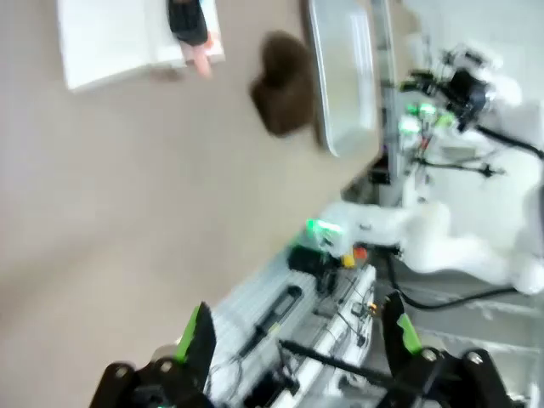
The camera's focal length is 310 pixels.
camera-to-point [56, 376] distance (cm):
23
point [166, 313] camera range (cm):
36
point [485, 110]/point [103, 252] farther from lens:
point [485, 110]
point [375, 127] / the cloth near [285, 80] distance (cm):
55
